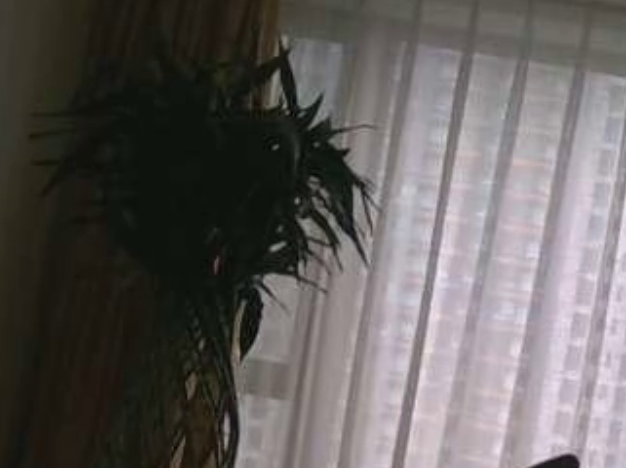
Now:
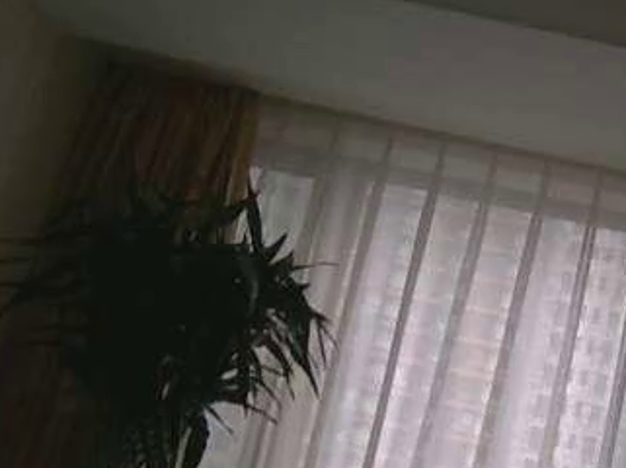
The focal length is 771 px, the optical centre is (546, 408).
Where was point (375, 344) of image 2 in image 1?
[420, 204]
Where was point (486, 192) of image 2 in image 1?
[524, 43]
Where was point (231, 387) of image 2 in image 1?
[279, 259]
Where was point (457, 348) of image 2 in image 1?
[504, 204]
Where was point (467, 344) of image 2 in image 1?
[514, 199]
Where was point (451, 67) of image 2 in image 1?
out of view
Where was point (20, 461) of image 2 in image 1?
[83, 344]
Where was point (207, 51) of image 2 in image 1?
out of view
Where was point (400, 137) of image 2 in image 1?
out of view
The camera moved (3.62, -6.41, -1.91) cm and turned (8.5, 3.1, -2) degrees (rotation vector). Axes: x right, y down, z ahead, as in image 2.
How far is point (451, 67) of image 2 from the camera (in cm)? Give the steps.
In image 1: out of view, so can't triangulate
Depth ≈ 209.8 cm
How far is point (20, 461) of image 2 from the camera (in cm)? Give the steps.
In image 1: (83, 344)
Lens distortion: too large to triangulate
Depth ≈ 230.4 cm
